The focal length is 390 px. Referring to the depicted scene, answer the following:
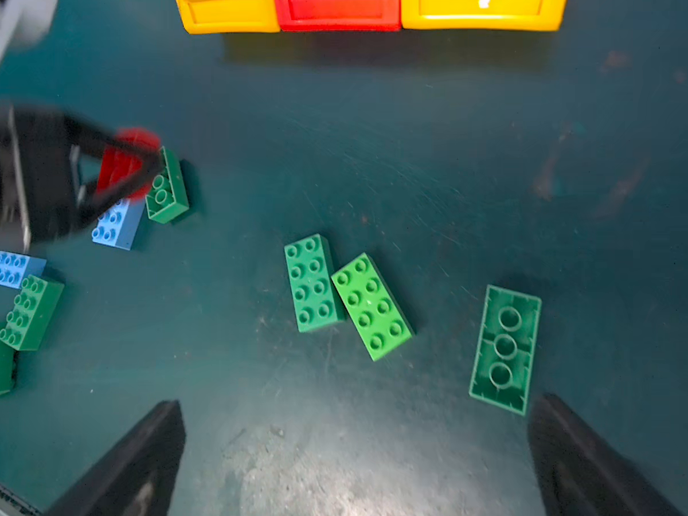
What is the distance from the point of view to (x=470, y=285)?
0.921 ft

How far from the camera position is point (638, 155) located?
10.20 inches

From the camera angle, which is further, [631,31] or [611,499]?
[631,31]

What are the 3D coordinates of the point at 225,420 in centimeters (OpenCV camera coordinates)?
(-9.3, 11.7, 32.3)

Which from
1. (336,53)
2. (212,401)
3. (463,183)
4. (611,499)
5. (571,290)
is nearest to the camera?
(611,499)

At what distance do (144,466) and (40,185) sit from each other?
0.515 ft

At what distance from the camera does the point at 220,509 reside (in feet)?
1.022

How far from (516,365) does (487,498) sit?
78 mm

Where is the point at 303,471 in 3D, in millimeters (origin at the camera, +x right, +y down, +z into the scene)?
(-29, 139, 297)

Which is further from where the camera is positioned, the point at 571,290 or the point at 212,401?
the point at 212,401

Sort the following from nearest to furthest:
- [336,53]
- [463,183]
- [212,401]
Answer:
[463,183] < [212,401] < [336,53]

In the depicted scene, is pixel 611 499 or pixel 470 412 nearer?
pixel 611 499

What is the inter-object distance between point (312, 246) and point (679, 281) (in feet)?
0.781

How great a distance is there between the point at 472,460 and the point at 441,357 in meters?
0.059

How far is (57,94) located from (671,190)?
65.5 centimetres

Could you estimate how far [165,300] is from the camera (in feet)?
1.191

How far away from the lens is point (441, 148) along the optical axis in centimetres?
30.5

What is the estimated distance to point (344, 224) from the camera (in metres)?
0.320

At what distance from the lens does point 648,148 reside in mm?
258

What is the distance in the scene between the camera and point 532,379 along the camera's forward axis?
26.0cm

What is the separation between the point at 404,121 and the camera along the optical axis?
31.9cm

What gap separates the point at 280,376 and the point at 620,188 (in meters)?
0.275

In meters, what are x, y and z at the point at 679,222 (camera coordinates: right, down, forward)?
(0.214, -0.022, 0.246)
